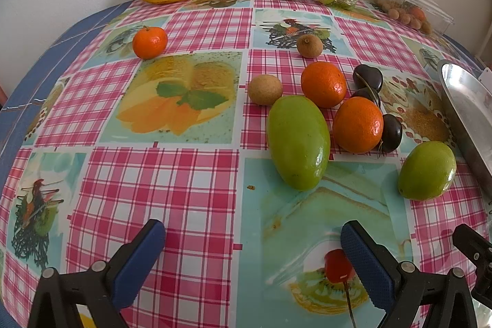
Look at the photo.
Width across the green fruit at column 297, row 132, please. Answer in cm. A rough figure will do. The green fruit at column 297, row 132: about 3 cm.
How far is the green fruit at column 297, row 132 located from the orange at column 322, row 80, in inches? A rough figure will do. roughly 2 in
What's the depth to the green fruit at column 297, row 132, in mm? It's about 104 mm away.
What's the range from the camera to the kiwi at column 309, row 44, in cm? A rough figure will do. 17 cm from the camera.
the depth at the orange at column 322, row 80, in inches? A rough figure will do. The orange at column 322, row 80 sits about 5 in away.
